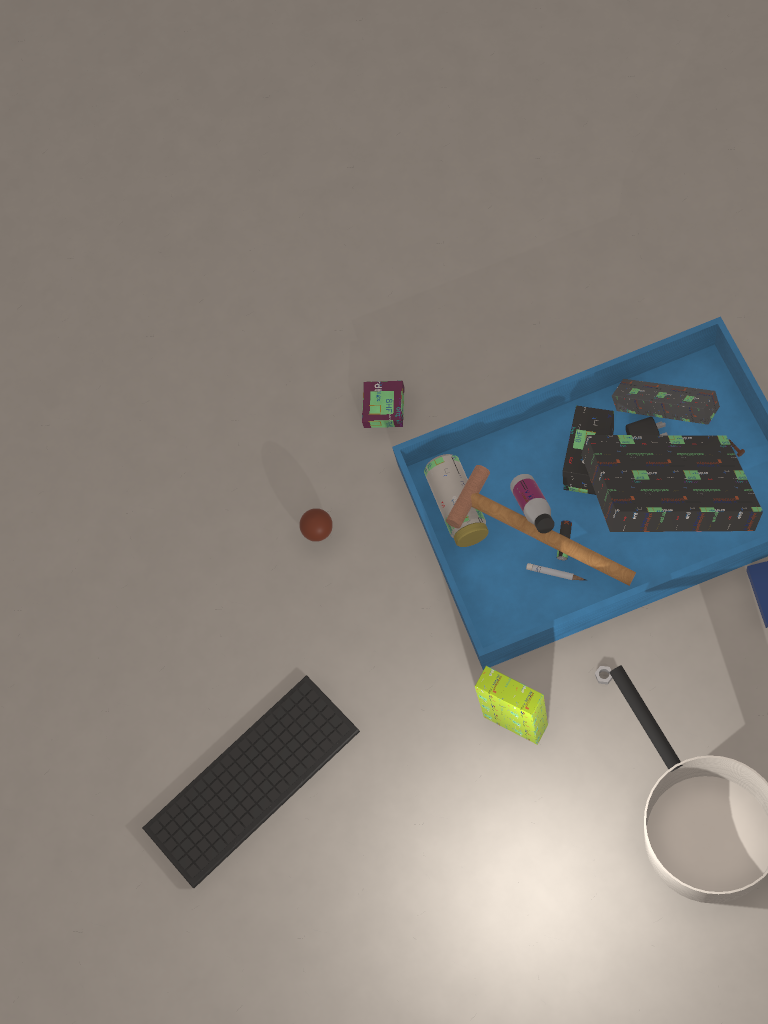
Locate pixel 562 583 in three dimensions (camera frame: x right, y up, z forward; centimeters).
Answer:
(29.4, -11.8, 239.9)

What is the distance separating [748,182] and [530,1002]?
148.4 centimetres

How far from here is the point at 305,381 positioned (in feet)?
8.590

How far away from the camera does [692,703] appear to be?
2.294m

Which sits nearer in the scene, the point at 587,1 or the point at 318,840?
the point at 318,840

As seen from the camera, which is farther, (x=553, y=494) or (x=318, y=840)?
(x=553, y=494)

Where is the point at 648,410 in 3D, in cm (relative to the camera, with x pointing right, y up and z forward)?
(44.5, 17.1, 244.6)

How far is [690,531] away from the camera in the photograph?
2294mm

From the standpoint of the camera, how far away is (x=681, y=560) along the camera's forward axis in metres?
2.385

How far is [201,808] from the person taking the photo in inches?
91.56

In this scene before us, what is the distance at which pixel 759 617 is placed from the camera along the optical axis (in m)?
2.333

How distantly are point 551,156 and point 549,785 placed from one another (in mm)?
1188

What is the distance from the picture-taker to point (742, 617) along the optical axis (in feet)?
7.667

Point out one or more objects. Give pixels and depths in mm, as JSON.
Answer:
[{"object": "box", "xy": [666, 401], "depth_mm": 2410}, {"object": "bottle", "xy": [532, 502], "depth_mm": 2359}]

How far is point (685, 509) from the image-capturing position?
2.264 m

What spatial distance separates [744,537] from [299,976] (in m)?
0.995

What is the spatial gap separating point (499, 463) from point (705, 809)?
2.203ft

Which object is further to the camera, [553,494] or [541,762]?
[553,494]
